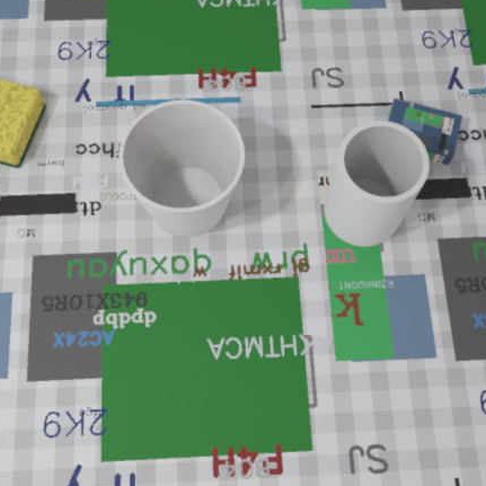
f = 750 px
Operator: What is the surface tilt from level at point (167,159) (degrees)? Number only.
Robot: 80
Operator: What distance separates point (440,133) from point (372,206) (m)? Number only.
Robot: 0.132
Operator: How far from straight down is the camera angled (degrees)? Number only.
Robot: 21
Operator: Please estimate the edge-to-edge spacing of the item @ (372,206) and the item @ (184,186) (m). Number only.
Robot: 0.066
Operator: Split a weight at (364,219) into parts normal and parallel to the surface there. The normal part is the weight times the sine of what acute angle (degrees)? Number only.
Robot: 1
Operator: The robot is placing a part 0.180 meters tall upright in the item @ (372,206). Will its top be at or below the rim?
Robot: nope
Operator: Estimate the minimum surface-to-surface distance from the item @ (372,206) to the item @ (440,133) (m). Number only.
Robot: 0.029
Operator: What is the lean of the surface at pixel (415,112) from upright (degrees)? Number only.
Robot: 90
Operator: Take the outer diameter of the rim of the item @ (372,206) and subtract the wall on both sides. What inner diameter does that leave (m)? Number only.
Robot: 0.056
